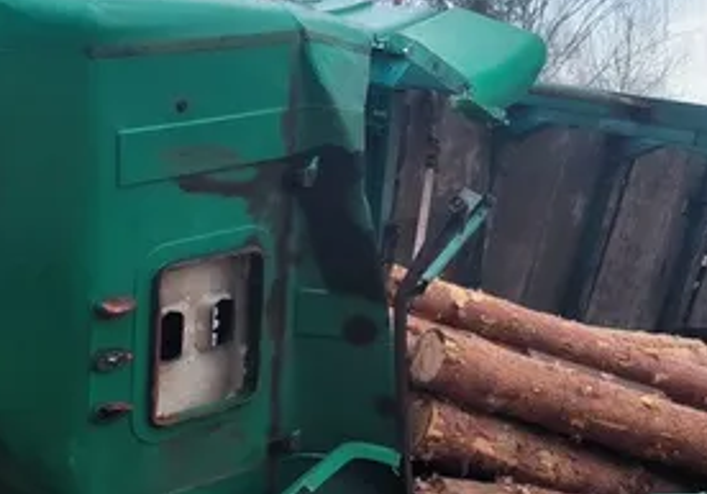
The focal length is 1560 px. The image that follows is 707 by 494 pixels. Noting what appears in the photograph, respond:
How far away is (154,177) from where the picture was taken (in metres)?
3.80

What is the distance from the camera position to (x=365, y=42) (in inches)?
175

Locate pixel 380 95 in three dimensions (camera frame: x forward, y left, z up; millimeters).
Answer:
(4658, -79, 452)

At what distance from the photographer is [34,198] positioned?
3651 mm

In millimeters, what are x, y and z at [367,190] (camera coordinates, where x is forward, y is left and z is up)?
(4690, -42, 170)

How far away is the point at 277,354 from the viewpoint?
14.1ft

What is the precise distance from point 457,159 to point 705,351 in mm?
1373

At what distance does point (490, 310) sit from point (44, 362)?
2185mm

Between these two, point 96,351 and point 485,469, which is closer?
point 96,351

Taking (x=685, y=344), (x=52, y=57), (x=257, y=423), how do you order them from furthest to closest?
(x=685, y=344), (x=257, y=423), (x=52, y=57)

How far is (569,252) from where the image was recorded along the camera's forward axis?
774 centimetres

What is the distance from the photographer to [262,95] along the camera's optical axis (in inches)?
161

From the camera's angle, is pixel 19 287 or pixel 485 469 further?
pixel 485 469

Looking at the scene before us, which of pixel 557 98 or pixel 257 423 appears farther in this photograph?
pixel 557 98

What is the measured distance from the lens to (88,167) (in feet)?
12.0

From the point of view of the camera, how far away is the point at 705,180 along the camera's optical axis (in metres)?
8.20

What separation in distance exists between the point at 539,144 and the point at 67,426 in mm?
4060

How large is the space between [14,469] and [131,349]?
41 cm

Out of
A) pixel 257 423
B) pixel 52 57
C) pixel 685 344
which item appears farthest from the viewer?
pixel 685 344

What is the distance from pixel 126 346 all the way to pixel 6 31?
32.1 inches

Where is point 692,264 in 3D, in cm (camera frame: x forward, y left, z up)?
(827, -179, -9)

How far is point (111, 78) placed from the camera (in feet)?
12.0

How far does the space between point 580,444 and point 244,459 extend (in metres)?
1.48
